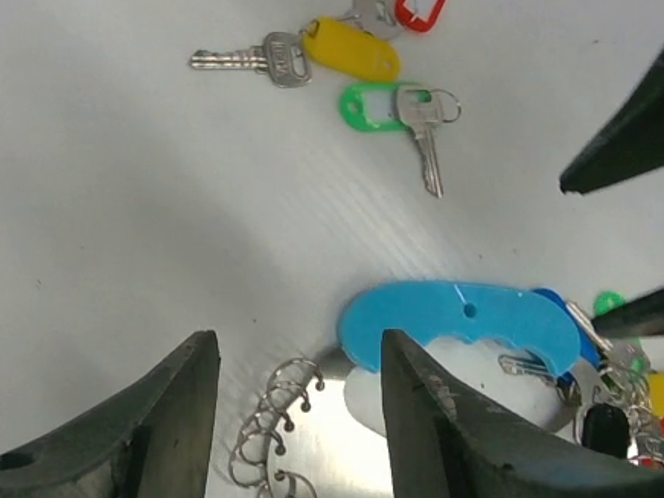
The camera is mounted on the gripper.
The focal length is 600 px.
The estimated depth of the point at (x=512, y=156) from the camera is 29.8 centimetres.
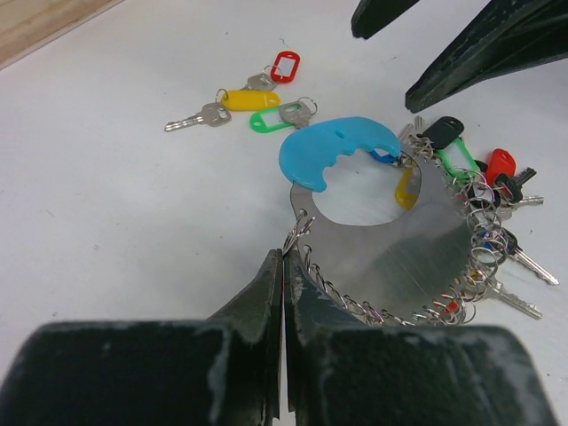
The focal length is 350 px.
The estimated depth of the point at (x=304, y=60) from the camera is 32.8 centimetres.
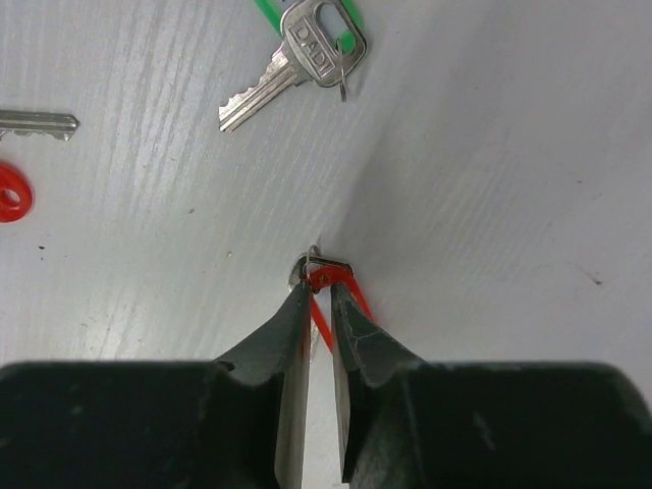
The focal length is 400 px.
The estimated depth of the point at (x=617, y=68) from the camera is 12.4 centimetres.
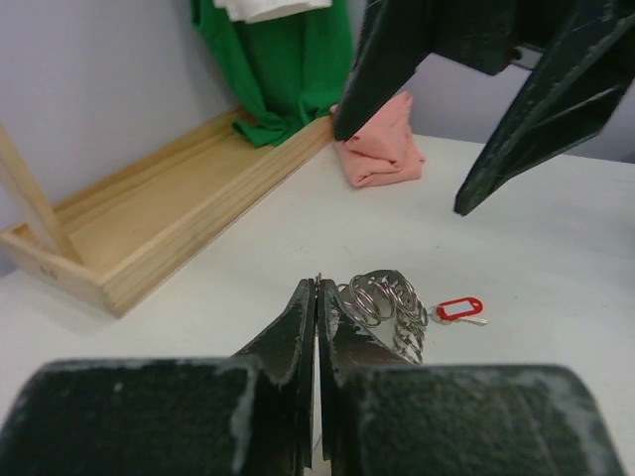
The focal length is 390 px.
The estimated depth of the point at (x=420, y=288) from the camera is 42.2 centimetres.
